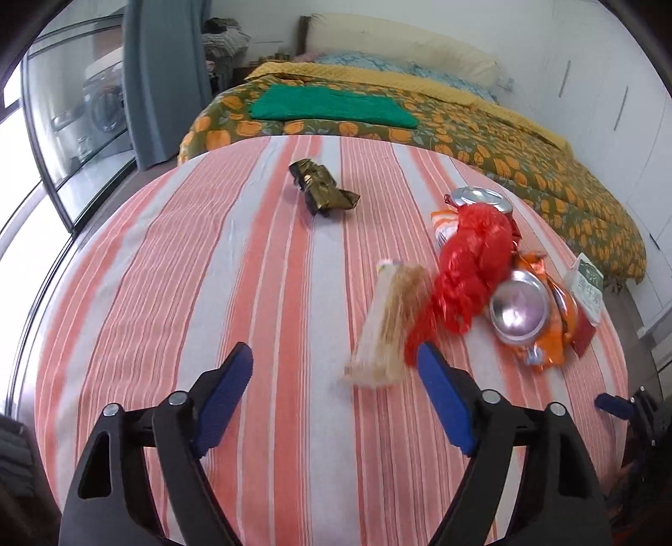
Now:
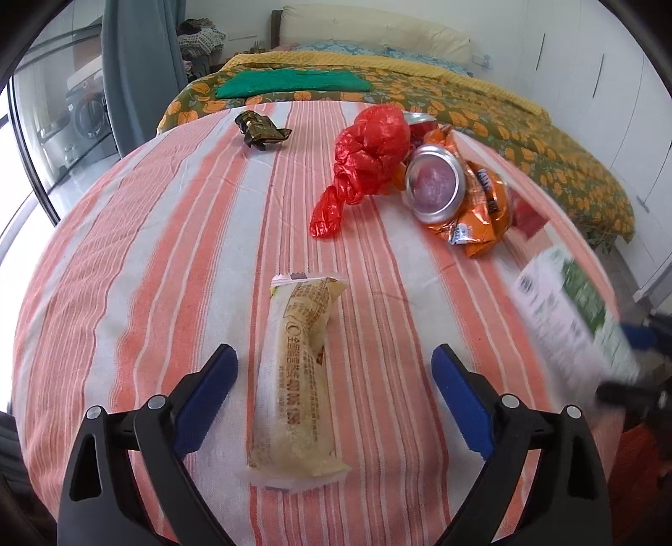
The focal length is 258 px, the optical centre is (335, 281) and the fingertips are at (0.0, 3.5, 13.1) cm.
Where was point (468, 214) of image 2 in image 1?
[544, 338]
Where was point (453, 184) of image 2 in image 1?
[541, 314]
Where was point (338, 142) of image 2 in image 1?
[451, 259]
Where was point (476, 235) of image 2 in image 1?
[549, 359]
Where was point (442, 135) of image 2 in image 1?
[535, 259]
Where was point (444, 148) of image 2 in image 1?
[536, 274]
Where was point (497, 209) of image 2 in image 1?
[566, 331]
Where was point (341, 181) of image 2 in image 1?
[450, 306]
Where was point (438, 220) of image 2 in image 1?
[519, 343]
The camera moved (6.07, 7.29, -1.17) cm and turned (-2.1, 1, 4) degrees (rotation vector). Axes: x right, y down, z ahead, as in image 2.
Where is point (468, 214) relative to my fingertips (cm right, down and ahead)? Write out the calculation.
Same point in image 1: (544, 338)
Lens distortion: too large to triangulate
Estimated depth ≈ 15.5 cm
Right of the camera ≈ 9.1 cm
Down from the camera ≈ -4.5 cm
From the fingertips = (right, down, depth) − fingertips = (9.1, -4.5, 15.5) − (0.0, 3.5, 13.1) = (9.1, -8.0, 2.4) cm
Would closing now pinch that exact spot? no
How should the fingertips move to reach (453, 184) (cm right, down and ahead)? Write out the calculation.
Same point in image 1: (541, 314)
Lens distortion: too large to triangulate
Estimated depth ≈ 15.2 cm
Right of the camera ≈ 8.0 cm
Down from the camera ≈ -6.5 cm
From the fingertips = (right, down, depth) − fingertips = (8.0, -6.5, 15.2) − (0.0, 3.5, 13.1) = (8.0, -10.0, 2.1) cm
Would closing now pinch that exact spot? no
